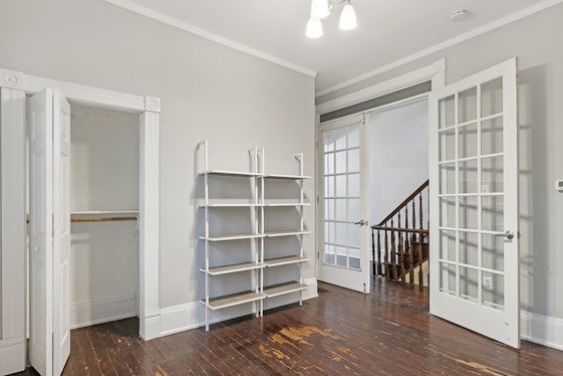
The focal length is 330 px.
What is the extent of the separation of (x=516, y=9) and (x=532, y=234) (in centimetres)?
194

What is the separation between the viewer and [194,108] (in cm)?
319

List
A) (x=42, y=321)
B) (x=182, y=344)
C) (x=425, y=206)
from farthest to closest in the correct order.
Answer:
1. (x=425, y=206)
2. (x=182, y=344)
3. (x=42, y=321)

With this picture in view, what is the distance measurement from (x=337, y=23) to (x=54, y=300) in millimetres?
3192

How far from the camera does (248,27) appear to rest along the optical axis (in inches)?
126

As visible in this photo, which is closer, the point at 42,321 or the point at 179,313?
the point at 42,321

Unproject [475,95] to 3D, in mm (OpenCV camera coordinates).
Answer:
(1780, -850, 3048)

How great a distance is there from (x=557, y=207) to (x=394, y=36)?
2132 mm

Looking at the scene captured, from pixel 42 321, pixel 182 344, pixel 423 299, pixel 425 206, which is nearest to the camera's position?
pixel 42 321

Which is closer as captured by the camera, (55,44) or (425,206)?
(55,44)

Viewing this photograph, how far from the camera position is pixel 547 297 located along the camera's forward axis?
2701 mm

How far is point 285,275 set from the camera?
12.5 ft

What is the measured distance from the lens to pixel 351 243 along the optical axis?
4419mm

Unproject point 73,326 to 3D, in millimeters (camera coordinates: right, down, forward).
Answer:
(-1913, 1273, 3033)

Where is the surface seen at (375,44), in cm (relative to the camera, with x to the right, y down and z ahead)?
(100, -151, 355)

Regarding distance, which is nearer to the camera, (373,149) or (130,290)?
(130,290)

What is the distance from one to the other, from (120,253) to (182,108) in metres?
1.60

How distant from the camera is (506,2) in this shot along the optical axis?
2787mm

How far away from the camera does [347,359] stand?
2.44 meters

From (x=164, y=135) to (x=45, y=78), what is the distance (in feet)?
2.99

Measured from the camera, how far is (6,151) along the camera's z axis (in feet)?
7.44

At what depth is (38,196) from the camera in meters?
2.25

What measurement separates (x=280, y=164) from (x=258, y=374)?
2.25m
